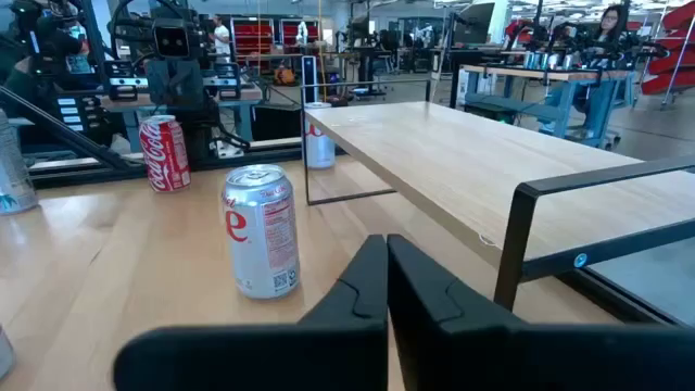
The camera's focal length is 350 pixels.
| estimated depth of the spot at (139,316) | 12.9 in |
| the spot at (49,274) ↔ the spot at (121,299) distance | 4.6 in |
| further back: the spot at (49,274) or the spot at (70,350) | The spot at (49,274) |
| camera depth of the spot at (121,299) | 13.8 in |
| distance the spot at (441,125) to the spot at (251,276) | 10.1 in |
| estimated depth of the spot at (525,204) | 5.4 in |
